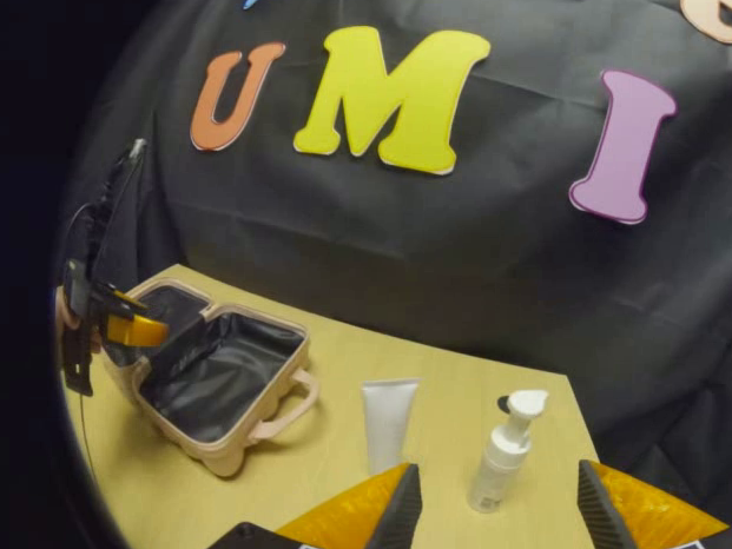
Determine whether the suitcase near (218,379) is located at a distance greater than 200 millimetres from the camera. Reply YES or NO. YES
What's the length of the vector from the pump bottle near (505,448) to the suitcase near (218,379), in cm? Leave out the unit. 45.6
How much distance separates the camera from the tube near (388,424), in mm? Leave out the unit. 382
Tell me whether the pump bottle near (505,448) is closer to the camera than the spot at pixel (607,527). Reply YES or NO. NO
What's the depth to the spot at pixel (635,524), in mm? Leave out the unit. 65
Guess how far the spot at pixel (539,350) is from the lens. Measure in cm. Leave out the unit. 75.7
